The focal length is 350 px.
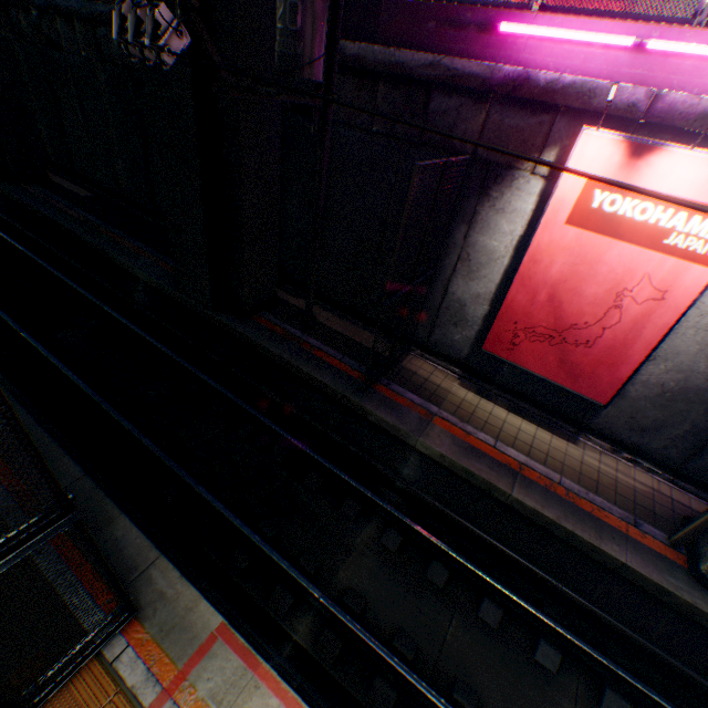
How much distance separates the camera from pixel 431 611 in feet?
20.1

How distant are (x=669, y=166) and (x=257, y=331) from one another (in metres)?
8.73

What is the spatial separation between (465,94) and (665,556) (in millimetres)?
9160

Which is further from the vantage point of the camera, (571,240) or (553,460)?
(553,460)

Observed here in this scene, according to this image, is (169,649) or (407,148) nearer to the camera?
(169,649)

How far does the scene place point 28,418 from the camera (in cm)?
643

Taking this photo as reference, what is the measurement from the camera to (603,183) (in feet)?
8.02

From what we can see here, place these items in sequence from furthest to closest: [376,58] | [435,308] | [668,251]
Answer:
[435,308] > [376,58] > [668,251]

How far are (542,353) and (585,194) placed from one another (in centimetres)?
305

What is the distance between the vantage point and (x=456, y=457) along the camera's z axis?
23.9 ft

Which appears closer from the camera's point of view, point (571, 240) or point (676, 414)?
point (571, 240)

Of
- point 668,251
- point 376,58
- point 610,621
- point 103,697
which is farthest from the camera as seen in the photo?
point 376,58

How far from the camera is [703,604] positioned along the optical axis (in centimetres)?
571

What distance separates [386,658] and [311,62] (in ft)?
30.4

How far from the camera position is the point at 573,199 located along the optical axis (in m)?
5.96

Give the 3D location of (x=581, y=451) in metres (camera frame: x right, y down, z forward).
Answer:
(5.09, 2.19, 7.93)

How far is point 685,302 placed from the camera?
18.8 ft

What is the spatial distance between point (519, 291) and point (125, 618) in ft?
26.5

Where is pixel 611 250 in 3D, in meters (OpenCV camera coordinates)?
(4.35, -1.75, 5.98)

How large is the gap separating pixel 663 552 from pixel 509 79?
8.76 meters

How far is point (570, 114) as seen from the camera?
5.99 m

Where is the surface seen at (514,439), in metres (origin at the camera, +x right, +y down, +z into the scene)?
(3.59, 1.91, 7.91)

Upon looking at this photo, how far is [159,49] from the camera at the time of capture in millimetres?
3994
